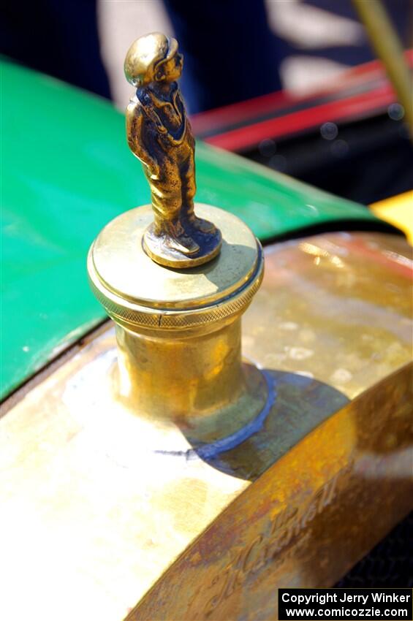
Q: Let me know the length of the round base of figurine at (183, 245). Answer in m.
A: Estimated 0.031 meters.
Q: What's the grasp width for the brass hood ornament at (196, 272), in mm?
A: Maybe 69 millimeters.
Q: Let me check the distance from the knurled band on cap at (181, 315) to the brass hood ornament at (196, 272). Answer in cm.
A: Best guess: 2.2 centimeters.
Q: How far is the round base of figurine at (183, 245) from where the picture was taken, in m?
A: 0.511 meters.
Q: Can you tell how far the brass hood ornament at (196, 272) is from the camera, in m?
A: Depth: 0.512 meters.
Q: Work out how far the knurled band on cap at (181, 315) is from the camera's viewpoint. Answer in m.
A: Close to 0.499 meters.
